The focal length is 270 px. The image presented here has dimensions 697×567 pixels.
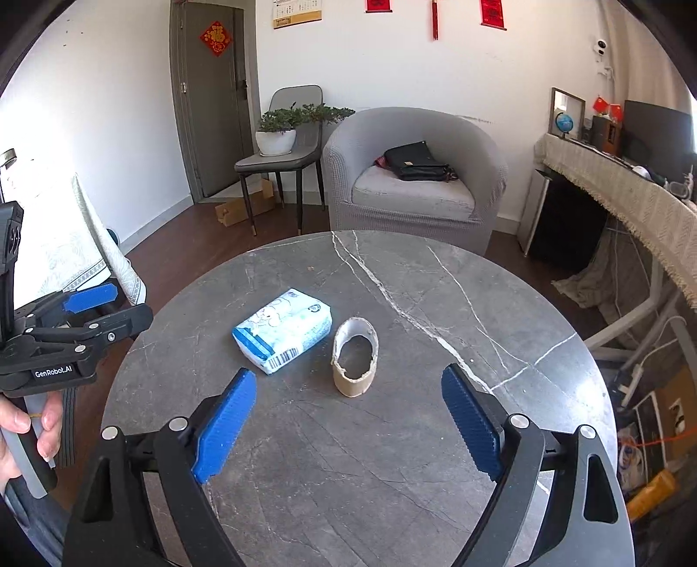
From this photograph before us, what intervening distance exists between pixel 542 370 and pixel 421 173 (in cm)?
103.2

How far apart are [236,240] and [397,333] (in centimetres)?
143.6

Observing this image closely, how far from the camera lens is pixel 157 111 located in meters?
1.31

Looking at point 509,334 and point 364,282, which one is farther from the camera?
point 364,282

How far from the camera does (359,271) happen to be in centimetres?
30.1

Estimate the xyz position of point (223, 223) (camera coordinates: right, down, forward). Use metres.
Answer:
(-0.837, -0.473, 1.621)

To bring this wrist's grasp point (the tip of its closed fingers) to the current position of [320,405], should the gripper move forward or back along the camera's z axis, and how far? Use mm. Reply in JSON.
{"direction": "forward", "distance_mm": 52}

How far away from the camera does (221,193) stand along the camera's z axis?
7.116ft

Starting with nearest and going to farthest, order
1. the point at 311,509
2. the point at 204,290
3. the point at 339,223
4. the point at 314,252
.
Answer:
the point at 311,509
the point at 204,290
the point at 314,252
the point at 339,223

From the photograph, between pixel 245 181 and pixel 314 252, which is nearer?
pixel 314 252

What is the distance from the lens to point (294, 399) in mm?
185

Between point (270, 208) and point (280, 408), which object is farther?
point (270, 208)

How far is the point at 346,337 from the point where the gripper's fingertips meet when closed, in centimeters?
9.4

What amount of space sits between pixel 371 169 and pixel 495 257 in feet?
2.57

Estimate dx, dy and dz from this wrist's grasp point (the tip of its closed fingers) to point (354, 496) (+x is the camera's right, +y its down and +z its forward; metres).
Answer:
(0.003, 0.088, 0.001)

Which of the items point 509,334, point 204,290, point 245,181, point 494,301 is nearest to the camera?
point 509,334

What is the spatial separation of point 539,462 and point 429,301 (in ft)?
0.72

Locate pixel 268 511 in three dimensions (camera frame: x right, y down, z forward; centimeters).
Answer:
(-5.0, 13.5, 12.0)

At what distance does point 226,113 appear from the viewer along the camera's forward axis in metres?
1.94

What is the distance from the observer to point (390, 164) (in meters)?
1.14

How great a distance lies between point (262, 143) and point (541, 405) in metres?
1.50

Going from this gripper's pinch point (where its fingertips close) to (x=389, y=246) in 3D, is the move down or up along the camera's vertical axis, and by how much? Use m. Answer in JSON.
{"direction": "up", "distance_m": 0.098}

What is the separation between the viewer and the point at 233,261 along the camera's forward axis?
325 millimetres

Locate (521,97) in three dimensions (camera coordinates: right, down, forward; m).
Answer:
(0.947, -1.072, 0.921)

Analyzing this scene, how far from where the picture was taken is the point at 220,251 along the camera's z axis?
1.36m

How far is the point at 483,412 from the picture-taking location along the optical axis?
0.07 metres

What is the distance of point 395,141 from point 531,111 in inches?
33.02
